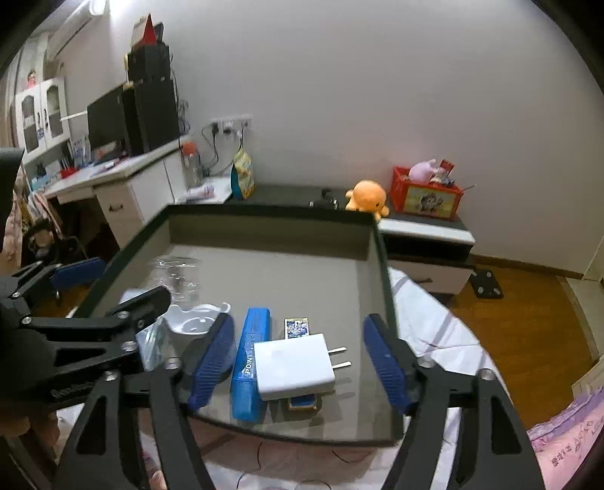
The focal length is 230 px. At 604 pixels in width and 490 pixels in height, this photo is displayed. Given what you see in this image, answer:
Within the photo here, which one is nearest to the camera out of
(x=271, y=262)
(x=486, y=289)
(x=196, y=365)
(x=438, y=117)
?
(x=196, y=365)

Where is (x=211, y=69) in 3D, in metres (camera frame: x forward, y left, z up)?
(0.843, 0.444, 0.978)

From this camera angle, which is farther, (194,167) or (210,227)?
(194,167)

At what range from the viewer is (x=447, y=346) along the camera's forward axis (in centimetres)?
17.6

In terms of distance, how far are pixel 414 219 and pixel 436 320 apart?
86.4 centimetres

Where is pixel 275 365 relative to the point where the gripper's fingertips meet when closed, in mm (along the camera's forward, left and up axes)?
(11, 15, -33)

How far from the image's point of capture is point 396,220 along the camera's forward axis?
36.70 inches

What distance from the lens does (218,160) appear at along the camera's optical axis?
117.8 centimetres

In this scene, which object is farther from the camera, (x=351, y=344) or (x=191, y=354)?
(x=351, y=344)

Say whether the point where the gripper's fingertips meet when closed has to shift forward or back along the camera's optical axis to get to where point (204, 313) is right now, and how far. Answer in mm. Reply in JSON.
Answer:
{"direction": "forward", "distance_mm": 38}

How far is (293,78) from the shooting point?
857mm

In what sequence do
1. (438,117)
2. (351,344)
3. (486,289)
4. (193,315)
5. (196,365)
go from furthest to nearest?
(486,289) > (438,117) > (351,344) > (193,315) > (196,365)

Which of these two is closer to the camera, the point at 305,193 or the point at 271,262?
the point at 271,262

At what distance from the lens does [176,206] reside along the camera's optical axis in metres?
0.288

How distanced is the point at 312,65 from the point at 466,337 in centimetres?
116.2

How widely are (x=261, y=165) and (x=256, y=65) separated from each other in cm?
55.8

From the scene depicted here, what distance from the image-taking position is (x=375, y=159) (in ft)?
3.466

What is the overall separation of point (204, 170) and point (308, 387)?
136.1 cm

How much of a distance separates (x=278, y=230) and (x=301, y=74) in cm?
99.9

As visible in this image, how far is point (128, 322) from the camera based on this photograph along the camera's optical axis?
3.72 inches

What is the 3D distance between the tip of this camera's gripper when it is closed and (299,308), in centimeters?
9.5

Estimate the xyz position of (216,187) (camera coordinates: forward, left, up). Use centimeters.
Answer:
(112.7, 42.3, 37.3)

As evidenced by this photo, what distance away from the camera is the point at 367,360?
17.7cm

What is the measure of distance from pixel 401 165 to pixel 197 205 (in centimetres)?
109.3

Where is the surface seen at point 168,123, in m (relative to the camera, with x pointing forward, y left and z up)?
(0.920, 0.664, 0.697)

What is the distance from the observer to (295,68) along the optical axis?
822 mm

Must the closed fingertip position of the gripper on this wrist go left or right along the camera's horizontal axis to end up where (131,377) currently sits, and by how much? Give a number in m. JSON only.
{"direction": "left", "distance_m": 0.066}
